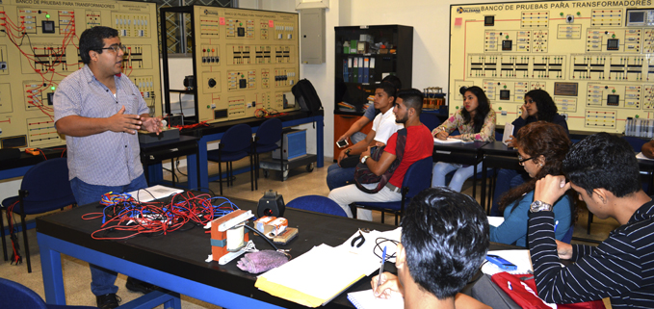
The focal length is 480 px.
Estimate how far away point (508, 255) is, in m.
1.80
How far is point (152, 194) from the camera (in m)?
2.61
